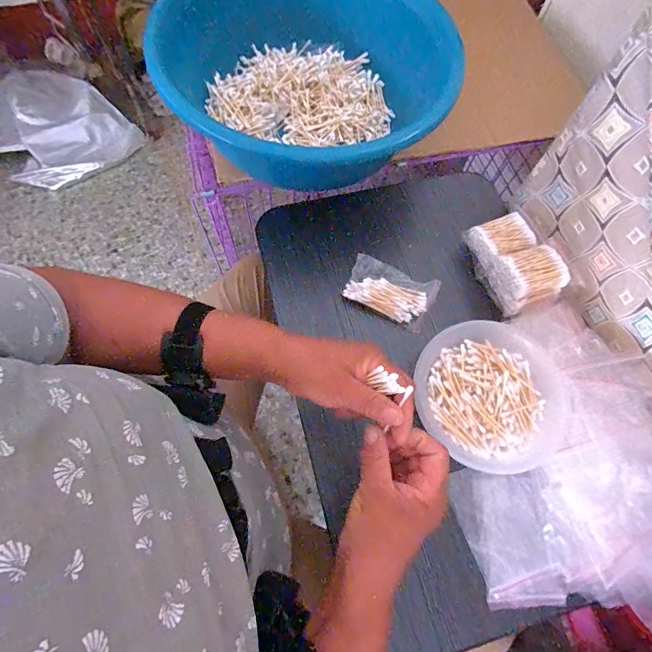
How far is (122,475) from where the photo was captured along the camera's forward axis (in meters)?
0.23

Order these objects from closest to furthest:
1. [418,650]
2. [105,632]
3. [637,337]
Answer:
[105,632] → [418,650] → [637,337]

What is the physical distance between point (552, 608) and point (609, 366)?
273 mm

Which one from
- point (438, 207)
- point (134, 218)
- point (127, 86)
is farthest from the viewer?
point (127, 86)

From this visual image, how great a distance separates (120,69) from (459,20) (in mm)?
1037

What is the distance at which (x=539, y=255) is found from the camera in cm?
49.4

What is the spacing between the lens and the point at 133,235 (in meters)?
1.11

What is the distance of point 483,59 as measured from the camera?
0.80m

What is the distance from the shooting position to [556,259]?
48.9cm

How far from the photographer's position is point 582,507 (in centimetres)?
42.5

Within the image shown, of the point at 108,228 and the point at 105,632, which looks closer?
the point at 105,632

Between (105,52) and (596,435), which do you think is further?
(105,52)

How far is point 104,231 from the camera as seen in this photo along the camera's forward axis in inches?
44.24

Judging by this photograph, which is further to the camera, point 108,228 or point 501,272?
point 108,228

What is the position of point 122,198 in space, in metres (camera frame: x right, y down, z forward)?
(-0.589, -0.368, 1.135)

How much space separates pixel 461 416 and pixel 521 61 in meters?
0.76

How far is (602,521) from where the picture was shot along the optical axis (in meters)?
0.42

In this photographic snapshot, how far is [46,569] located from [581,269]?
1.953 feet

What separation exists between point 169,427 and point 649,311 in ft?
1.71

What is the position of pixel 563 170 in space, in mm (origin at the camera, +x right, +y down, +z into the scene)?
(303, -198, 501)

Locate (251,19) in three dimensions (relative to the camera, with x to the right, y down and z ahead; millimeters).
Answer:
(-111, -459, 588)

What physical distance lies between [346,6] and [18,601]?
76.6 cm

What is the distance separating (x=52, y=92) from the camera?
3.774 ft
